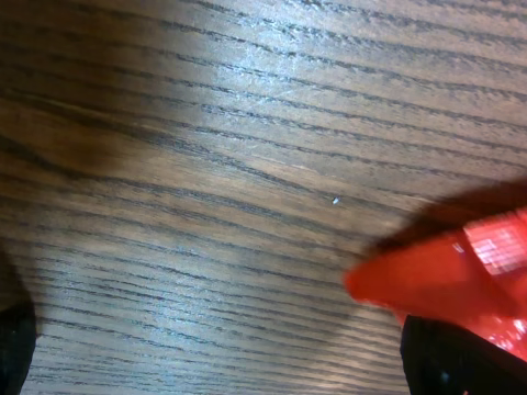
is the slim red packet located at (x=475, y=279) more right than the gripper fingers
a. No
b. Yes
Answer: b
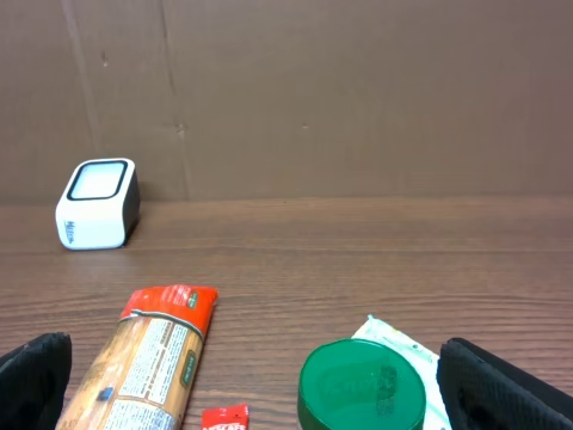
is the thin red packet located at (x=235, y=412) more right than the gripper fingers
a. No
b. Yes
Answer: a
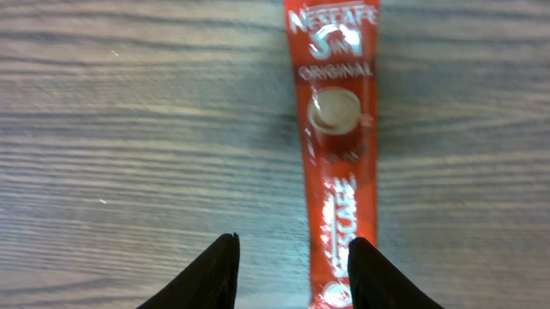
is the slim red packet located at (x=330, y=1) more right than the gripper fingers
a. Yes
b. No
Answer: a
